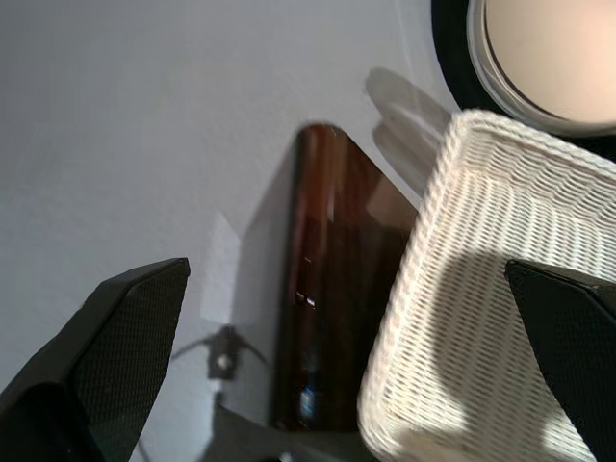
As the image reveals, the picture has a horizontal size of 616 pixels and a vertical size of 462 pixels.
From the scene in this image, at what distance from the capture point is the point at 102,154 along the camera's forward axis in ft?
2.317

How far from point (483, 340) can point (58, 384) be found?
36.3 cm

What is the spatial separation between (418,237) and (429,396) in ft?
0.445

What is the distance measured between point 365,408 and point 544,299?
0.674ft

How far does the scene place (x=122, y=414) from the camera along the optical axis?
0.079 metres

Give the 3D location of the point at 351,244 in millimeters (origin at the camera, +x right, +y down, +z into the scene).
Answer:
(44, 8, 359)

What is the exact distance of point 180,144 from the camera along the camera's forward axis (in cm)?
74.3

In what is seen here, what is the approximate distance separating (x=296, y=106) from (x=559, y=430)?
0.717m

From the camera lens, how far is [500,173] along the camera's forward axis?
0.397 meters

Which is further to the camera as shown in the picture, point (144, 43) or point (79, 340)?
point (144, 43)

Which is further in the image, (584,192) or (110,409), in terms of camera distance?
(584,192)

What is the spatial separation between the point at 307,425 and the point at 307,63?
2.660ft

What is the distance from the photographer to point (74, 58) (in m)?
0.782

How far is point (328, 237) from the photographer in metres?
0.348

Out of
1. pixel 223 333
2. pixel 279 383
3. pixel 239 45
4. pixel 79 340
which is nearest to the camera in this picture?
pixel 79 340

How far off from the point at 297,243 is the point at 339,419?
149 mm

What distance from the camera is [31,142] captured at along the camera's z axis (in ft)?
2.264

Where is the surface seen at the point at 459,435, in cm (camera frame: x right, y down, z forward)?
(13.0, 16.8, 31.6)

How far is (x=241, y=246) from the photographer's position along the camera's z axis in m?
0.687

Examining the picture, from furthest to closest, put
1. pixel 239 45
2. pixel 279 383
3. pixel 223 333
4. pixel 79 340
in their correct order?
pixel 239 45
pixel 223 333
pixel 279 383
pixel 79 340

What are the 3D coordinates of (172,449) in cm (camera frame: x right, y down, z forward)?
(-19.2, 31.1, 54.9)

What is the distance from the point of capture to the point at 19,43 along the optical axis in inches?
30.41

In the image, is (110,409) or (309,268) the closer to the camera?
(110,409)
